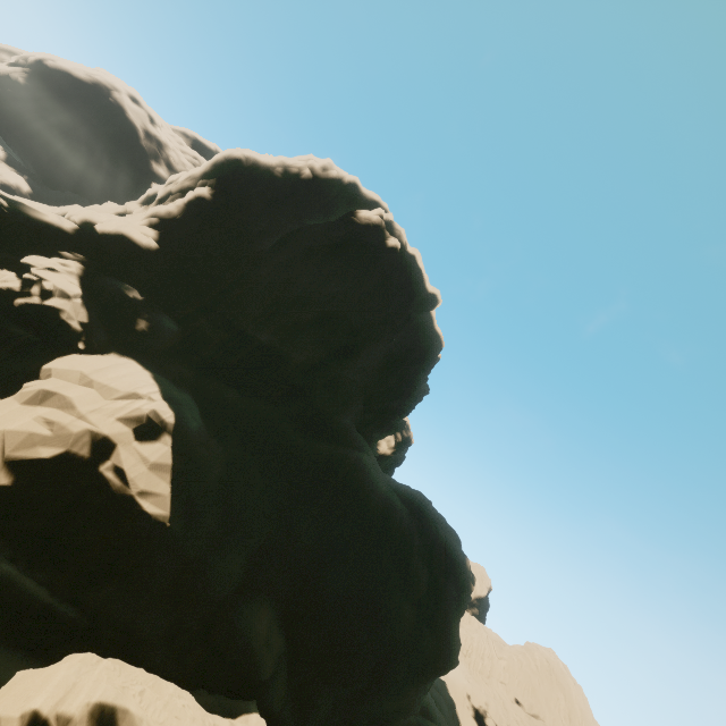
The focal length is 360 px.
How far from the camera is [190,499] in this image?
792 inches

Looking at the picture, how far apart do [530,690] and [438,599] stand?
58764mm

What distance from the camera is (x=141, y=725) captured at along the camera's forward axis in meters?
10.7

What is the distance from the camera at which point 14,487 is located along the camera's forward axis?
14.7 m

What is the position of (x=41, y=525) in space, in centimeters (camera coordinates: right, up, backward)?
(-1382, -700, -1560)

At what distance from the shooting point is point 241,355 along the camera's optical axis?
1186 inches

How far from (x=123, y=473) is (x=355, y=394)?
2168 centimetres

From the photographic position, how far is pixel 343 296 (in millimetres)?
31484

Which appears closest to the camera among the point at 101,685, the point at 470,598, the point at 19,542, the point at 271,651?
the point at 101,685

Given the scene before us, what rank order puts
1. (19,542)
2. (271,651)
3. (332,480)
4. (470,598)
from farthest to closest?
1. (470,598)
2. (332,480)
3. (271,651)
4. (19,542)

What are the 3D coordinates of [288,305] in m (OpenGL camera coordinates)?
(-6.37, 4.91, -31.14)

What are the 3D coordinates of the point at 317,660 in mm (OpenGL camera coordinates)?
(-2873, -18624, -22703)

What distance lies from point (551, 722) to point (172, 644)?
75607 mm

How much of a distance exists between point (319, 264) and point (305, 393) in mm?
11635

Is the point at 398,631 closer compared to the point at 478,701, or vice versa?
the point at 398,631

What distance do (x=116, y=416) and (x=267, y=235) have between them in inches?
702

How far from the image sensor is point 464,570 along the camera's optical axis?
33.1m

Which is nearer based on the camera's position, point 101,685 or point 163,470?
point 101,685

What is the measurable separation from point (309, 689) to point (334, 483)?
42.2 ft

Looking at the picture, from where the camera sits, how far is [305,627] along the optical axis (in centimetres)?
2384

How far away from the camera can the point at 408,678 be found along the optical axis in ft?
84.0

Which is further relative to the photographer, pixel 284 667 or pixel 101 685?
pixel 284 667

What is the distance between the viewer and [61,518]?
16062 mm
